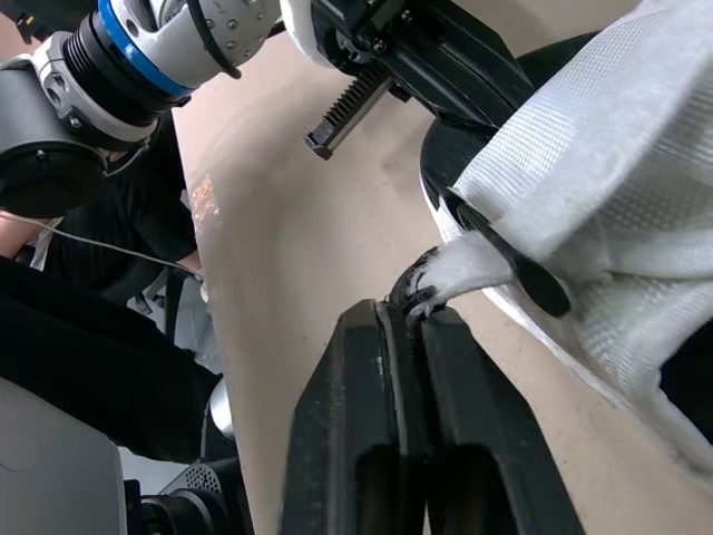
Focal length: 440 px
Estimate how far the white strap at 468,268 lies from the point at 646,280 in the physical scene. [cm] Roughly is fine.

3

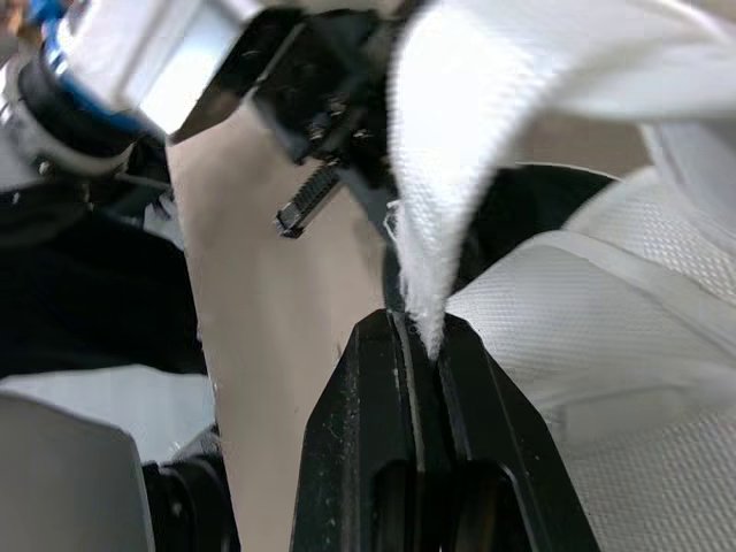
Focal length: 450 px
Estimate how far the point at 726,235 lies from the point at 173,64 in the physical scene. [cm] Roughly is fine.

13

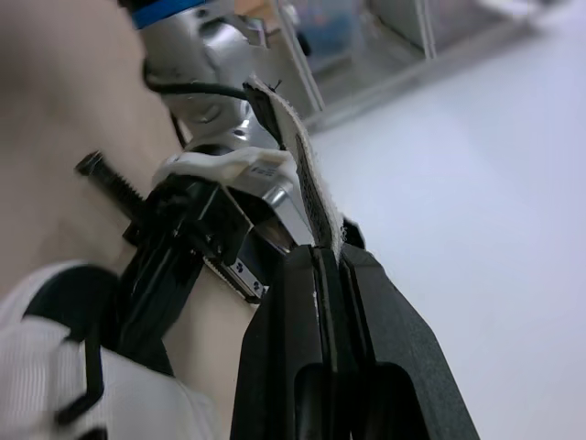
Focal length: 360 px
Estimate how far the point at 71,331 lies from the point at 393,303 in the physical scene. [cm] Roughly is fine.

12

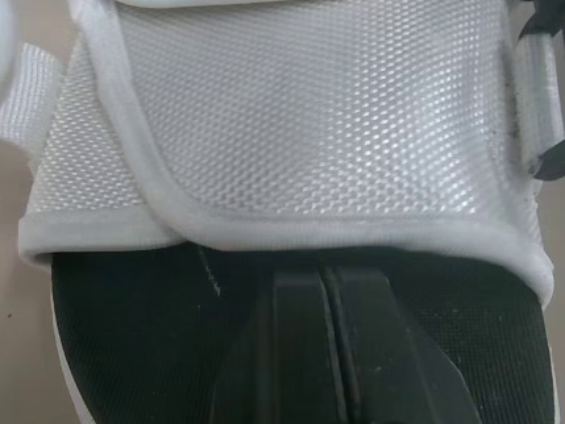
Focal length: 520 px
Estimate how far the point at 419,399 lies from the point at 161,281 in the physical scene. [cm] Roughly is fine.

6

